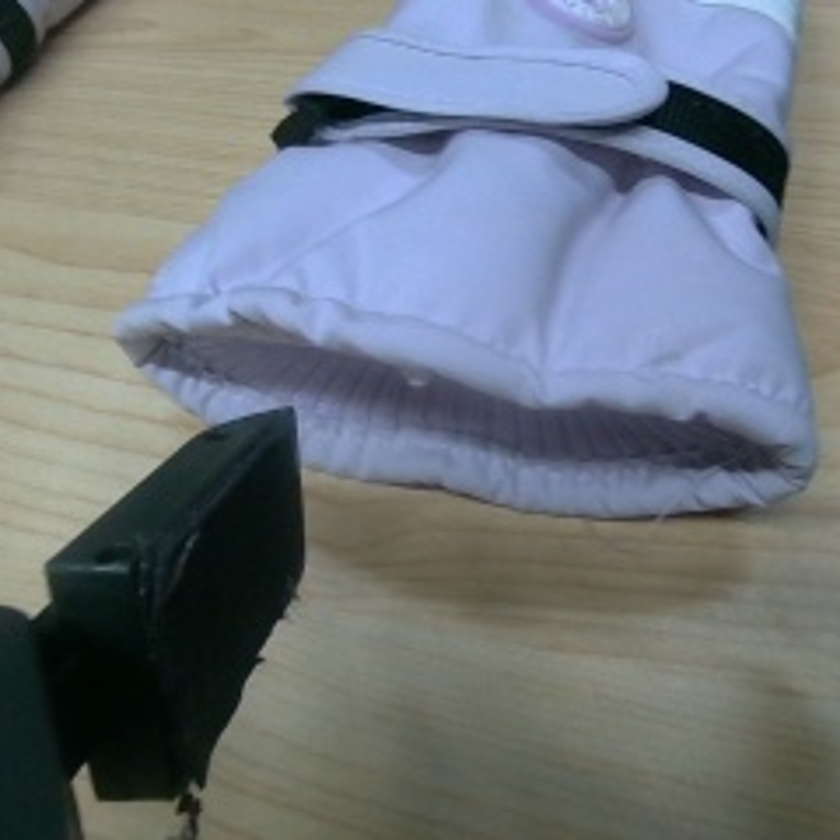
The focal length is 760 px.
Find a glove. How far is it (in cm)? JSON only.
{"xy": [481, 281], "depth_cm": 11.2}
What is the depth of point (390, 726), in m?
0.110
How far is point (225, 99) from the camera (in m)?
0.218
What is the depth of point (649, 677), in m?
0.114
